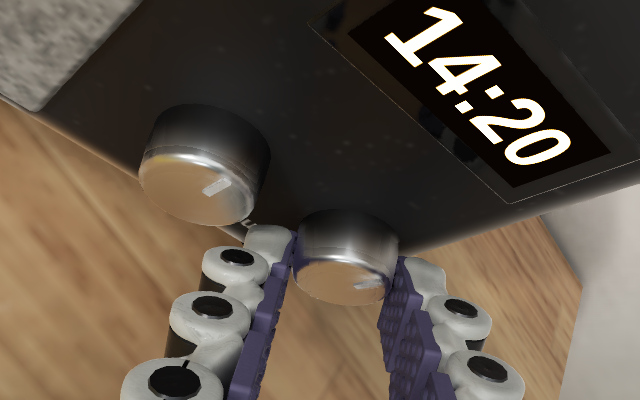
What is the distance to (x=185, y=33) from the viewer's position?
0.12 metres

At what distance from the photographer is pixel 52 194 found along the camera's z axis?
168 millimetres

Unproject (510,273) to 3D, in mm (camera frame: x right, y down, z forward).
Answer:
(108, 42, 341)

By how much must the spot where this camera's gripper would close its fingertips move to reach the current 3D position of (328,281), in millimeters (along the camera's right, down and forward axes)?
(-2, -7, 8)

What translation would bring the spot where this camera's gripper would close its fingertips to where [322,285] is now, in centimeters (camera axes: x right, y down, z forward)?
(-0.4, -0.5, 1.1)

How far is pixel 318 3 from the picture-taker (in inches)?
4.12

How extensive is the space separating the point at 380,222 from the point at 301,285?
0.03 meters

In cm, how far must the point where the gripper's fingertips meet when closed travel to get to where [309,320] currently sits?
7.7

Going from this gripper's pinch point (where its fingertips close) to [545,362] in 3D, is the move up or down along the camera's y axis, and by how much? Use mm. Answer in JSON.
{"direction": "down", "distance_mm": 63}

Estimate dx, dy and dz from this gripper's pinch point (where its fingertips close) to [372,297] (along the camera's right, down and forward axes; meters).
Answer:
(0.010, -0.002, 0.012)

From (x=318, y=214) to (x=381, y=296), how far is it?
0.03 metres

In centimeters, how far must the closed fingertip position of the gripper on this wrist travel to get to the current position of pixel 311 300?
7.9

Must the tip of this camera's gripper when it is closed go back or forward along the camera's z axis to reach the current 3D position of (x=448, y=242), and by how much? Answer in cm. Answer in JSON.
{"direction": "forward", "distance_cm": 1.9}

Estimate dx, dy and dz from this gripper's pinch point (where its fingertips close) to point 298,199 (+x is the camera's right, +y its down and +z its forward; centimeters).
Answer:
(-1.0, -2.8, 0.9)

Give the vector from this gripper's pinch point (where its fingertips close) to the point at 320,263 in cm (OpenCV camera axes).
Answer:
(-0.4, -1.2, 0.1)

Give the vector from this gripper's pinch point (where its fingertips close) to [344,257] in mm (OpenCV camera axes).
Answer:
(2, -14, -1)

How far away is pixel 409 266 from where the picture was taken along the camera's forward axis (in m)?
0.15

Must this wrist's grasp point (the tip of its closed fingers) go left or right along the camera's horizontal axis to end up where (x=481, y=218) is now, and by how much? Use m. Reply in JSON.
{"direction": "right", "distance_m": 0.036}

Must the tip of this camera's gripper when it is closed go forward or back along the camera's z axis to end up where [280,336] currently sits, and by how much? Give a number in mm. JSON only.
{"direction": "forward", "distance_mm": 62}

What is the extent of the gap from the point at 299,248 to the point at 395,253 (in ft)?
0.08
